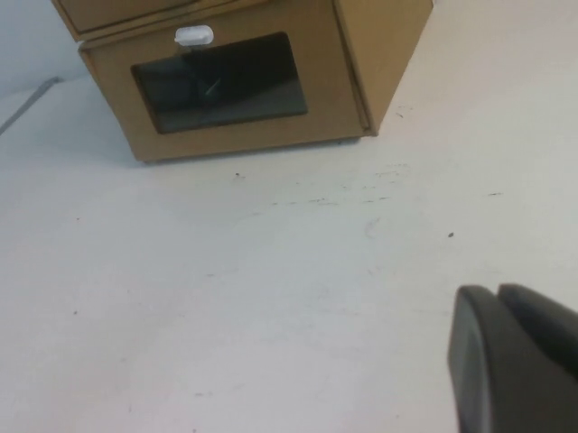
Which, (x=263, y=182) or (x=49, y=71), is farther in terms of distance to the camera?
(x=49, y=71)

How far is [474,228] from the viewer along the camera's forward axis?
35.8 cm

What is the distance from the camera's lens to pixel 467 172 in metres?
0.407

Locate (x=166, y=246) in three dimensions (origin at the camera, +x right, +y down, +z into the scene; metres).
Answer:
(-0.100, 0.016, 0.477)

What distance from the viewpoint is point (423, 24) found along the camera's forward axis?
642mm

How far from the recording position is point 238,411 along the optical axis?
0.310m

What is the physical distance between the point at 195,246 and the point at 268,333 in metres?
0.138

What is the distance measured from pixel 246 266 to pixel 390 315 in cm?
12.9

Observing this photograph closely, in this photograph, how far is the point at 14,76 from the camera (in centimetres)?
112.9

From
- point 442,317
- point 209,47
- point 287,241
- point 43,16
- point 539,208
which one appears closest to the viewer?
point 442,317

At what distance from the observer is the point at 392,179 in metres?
0.435

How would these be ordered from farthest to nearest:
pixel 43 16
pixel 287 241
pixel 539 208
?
pixel 43 16
pixel 287 241
pixel 539 208

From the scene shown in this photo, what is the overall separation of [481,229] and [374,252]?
0.070 meters

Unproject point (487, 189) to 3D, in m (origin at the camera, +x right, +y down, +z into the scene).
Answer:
(0.144, -0.027, 0.384)

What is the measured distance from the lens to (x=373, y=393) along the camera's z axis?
0.947 feet

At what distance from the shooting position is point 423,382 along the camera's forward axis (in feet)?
0.931

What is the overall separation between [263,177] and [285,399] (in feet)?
0.830

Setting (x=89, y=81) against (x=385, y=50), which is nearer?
(x=385, y=50)

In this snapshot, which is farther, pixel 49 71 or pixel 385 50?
pixel 49 71

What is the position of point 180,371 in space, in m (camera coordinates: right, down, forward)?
(-0.065, 0.092, 0.352)

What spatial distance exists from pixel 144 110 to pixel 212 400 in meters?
0.353

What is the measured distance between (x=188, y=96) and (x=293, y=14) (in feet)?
0.491

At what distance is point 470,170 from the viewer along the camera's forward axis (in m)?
0.408
